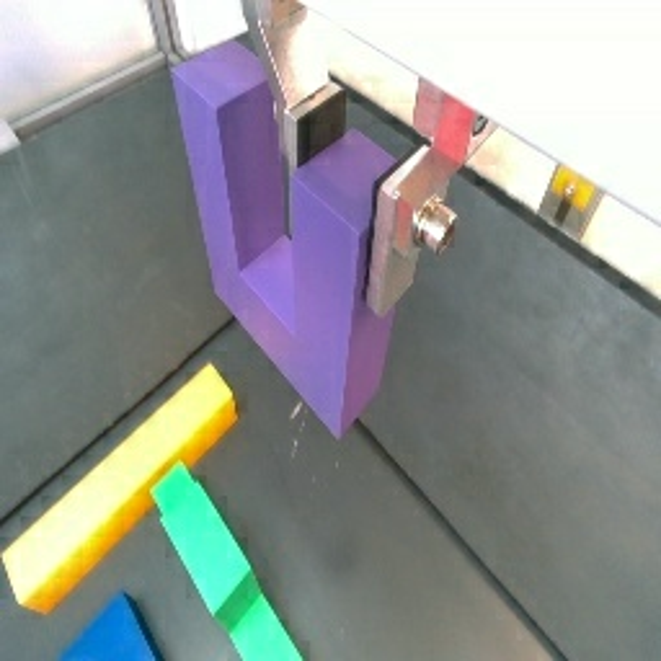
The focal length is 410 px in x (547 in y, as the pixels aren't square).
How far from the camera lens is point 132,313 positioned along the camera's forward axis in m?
0.41

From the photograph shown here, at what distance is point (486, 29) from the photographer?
6.6 cm

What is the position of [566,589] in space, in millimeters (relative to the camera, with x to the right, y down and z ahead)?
(192, 151, 315)

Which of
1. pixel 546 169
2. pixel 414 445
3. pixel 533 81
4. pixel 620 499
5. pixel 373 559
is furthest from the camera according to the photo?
pixel 546 169

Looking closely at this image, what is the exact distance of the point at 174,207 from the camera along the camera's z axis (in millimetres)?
429

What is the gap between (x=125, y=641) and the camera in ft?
0.97

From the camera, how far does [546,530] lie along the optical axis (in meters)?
0.32

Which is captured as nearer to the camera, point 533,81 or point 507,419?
point 533,81

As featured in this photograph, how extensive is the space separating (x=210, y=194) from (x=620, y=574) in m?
0.35

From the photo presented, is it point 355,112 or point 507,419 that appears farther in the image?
point 355,112

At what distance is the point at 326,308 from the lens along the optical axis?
0.16 metres

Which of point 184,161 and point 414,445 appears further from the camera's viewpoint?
point 184,161

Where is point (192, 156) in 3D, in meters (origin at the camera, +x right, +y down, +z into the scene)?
(-0.062, -0.063, 0.191)

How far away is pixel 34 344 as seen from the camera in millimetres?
368

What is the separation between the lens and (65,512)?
1.094 feet

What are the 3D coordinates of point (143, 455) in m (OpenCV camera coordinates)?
(-0.160, 0.082, 0.358)

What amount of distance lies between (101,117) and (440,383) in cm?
37.5

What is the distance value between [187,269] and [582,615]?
0.43 meters

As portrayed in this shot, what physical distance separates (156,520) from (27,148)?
277 mm

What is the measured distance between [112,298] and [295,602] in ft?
0.91

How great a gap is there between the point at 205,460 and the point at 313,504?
0.366ft

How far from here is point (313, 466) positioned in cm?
39.5

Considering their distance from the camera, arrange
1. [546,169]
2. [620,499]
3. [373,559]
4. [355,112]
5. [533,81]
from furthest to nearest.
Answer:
[546,169]
[355,112]
[373,559]
[620,499]
[533,81]
